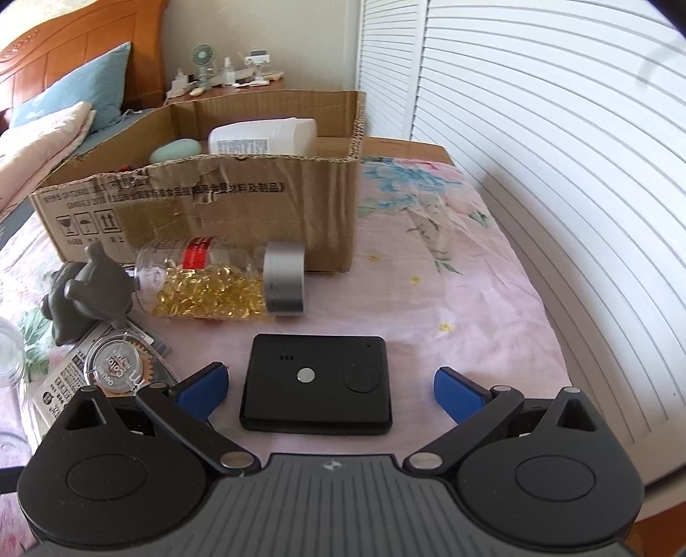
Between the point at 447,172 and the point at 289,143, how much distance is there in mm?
183

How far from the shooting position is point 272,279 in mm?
151

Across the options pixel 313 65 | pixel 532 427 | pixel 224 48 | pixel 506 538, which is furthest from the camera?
pixel 313 65

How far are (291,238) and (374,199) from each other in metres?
0.12

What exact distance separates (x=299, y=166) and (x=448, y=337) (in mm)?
119

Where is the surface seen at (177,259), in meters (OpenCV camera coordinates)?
(-0.079, -0.018, 0.150)

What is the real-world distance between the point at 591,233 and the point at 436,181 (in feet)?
0.60

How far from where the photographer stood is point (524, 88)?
29.7 cm

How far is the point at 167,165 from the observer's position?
0.14 metres

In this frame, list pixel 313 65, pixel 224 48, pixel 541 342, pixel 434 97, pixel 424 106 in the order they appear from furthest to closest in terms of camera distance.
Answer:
pixel 313 65, pixel 224 48, pixel 424 106, pixel 434 97, pixel 541 342

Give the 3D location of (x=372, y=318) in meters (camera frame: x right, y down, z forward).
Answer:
(0.023, 0.014, 0.178)

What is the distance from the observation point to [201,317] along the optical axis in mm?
166

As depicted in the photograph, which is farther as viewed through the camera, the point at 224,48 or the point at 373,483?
the point at 224,48

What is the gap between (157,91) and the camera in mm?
946

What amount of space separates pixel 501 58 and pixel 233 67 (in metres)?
1.09

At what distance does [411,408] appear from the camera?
140 millimetres

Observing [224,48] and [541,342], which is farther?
[224,48]

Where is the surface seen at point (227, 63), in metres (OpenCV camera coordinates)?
(-0.410, -0.899, 0.960)

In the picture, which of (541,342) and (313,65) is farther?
(313,65)

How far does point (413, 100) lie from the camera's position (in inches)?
24.93

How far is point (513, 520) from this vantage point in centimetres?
3.5

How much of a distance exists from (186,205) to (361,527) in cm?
17.5

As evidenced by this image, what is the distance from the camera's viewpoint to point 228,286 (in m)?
0.15
